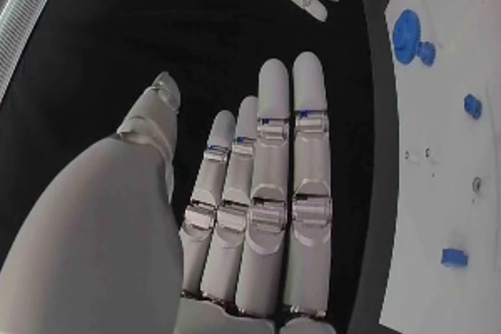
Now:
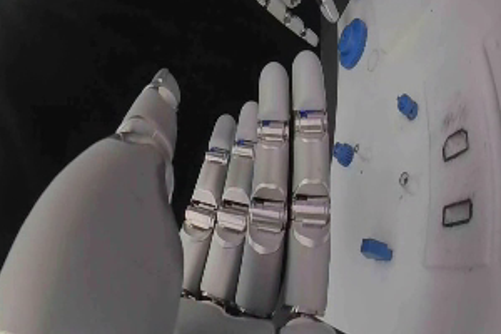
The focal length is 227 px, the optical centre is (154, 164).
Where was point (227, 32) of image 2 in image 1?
[268, 39]
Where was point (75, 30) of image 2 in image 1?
[113, 61]
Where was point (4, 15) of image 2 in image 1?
[39, 55]
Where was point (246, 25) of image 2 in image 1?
[285, 29]
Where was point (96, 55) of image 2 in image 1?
[137, 83]
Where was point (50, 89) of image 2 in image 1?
[95, 122]
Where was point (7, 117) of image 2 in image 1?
[53, 155]
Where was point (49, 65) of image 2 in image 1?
[90, 99]
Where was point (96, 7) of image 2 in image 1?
[131, 34]
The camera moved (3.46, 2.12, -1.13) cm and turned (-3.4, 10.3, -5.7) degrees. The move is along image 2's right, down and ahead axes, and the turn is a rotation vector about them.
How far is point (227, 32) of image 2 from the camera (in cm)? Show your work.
In image 1: (268, 39)
Lens distortion: too large to triangulate
Depth by eye ≈ 64.3 cm
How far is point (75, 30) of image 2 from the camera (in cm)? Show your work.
In image 1: (113, 61)
Lens distortion: too large to triangulate
Depth by eye ≈ 73.6 cm
